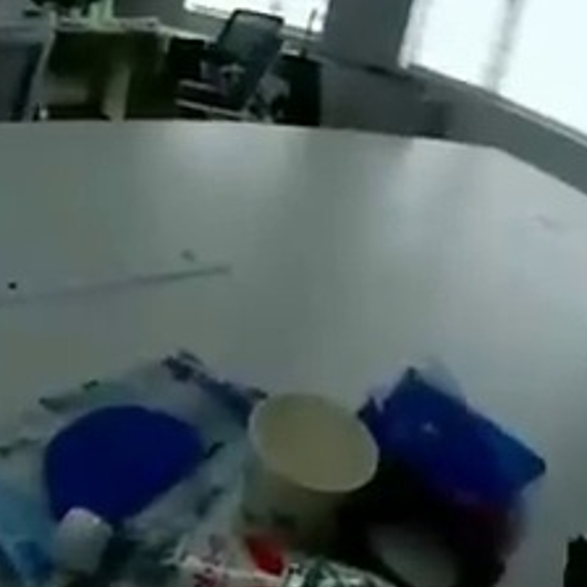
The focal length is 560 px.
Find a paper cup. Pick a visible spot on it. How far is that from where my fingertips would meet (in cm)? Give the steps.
Where the fingertips would meet: at (264, 499), depth ≈ 12.4 cm
Paper cup: at (313, 446), depth ≈ 28.2 cm
Forward = object depth − fingertip depth = 28.2 − 12.4 = 15.8 cm
Right of the fingertips ≈ 2.2 cm
Down from the fingertips ≈ 3.4 cm
Total distance = √(forward² + right² + down²) = √(15.8² + 2.2² + 3.4²) = 16.3 cm
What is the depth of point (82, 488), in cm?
31.0
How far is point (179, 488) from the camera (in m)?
0.32
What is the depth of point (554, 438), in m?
0.42
